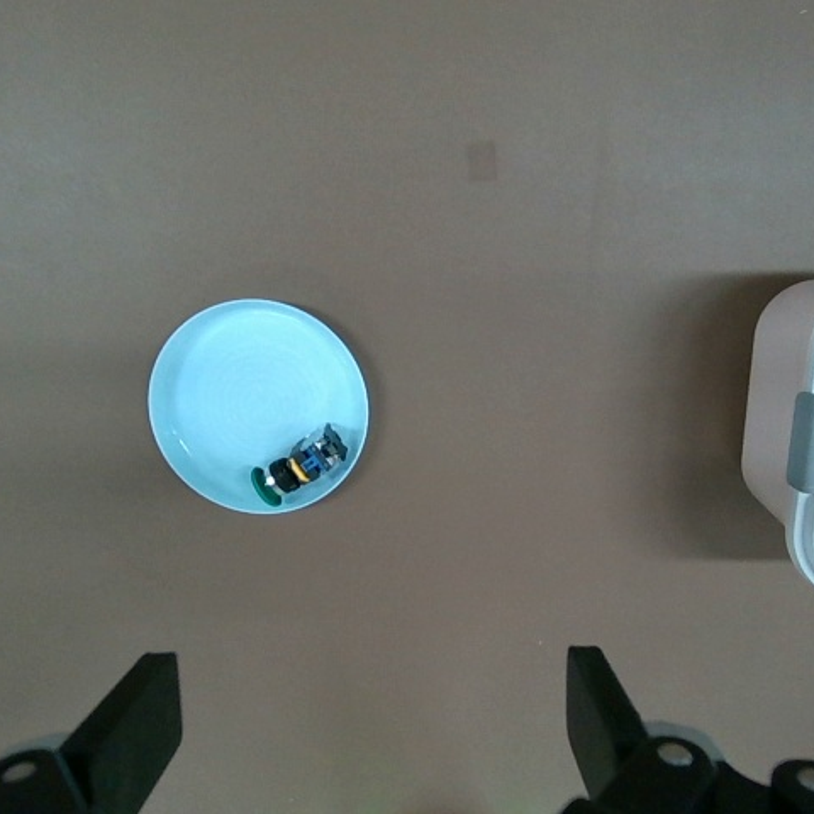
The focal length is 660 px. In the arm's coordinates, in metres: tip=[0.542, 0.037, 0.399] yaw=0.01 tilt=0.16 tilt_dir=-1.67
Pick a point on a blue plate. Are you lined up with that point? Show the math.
Blue plate: at (253, 373)
Spot straight below the gripper: (414, 370)
Gap right in the picture ≈ -0.136 m
Gap up in the picture ≈ 0.000 m
Picture right, in the arm's axes = (cos(yaw), sin(yaw)) = (cos(0.01), sin(0.01)) = (1.000, 0.010)
Picture up, in the arm's axes = (-sin(yaw), cos(yaw)) = (-0.010, 1.000)
Move = gap right · picture right + gap up · picture up = -0.136 · (1.000, 0.010) + 0.000 · (-0.010, 1.000) = (-0.136, -0.001) m
New position = tip + move = (0.542, 0.037) + (-0.136, -0.001) = (0.406, 0.036) m
Length of the move = √((-0.136)² + (-0.001)²) = 0.136 m
Lined up (within 0.02 m)? 0.136 ≥ 0.02, so no
